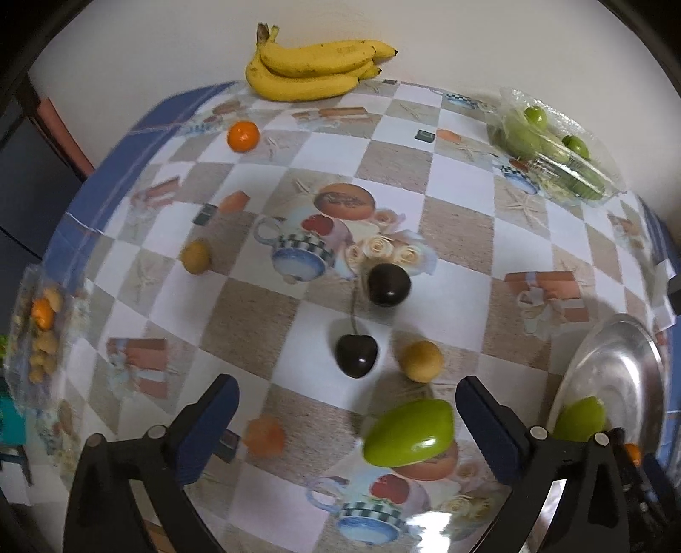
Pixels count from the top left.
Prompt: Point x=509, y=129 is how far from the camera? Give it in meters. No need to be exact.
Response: 0.21 m

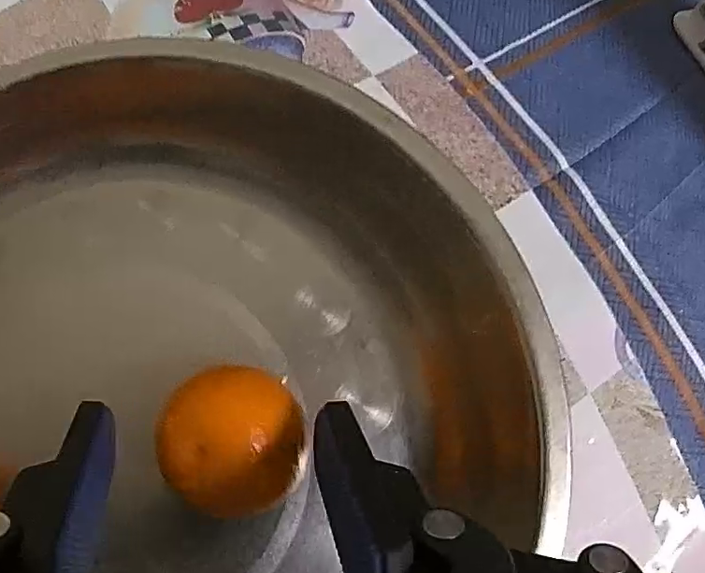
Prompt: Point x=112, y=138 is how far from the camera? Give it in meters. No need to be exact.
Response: 0.16 m

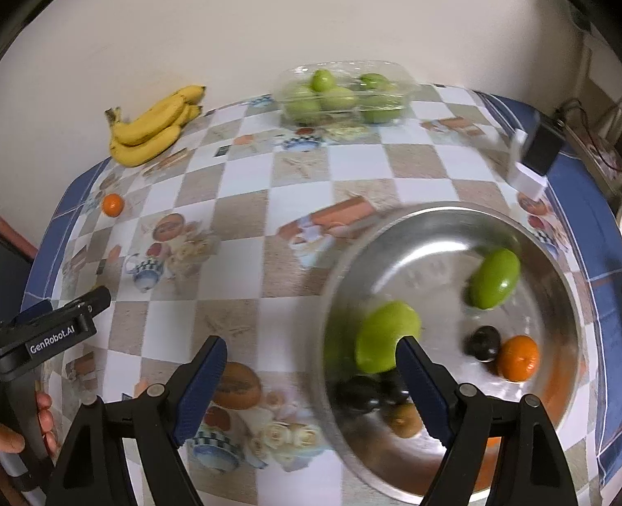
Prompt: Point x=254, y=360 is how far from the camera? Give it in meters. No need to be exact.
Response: 0.18 m

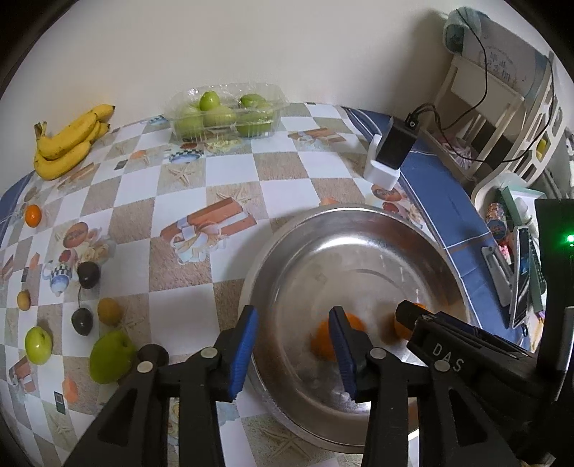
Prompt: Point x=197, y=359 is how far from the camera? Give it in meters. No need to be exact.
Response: 0.07 m

